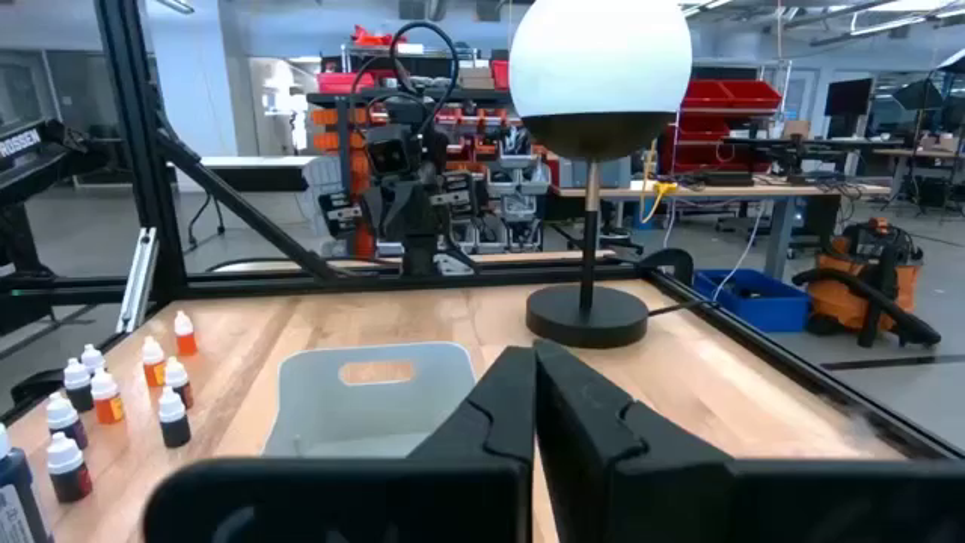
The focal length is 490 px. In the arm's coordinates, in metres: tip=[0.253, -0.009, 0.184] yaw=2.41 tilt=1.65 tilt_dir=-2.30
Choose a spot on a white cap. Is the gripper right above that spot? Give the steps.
White cap: pixel (65, 457)
Spot straight below the gripper: below the image
Gap right in the image ≈ -0.292 m
Gap up in the image ≈ 0.176 m
Image right, in the arm's axes = (cos(yaw), sin(yaw)) = (cos(2.41), sin(2.41)) = (-0.744, 0.668)
Image up, in the arm's axes = (-sin(yaw), cos(yaw)) = (-0.668, -0.744)
Move = gap right × image right + gap up × image up = -0.292 × (-0.744, 0.668) + 0.176 × (-0.668, -0.744) = (0.100, -0.326) m
Target = tip + move = (0.253, -0.009) + (0.100, -0.326) = (0.353, -0.335) m
Distance to move = √(0.100² + (-0.326)²) = 0.341 m
Lined up (within 0.02 m)? 0.341 ≥ 0.02, so no
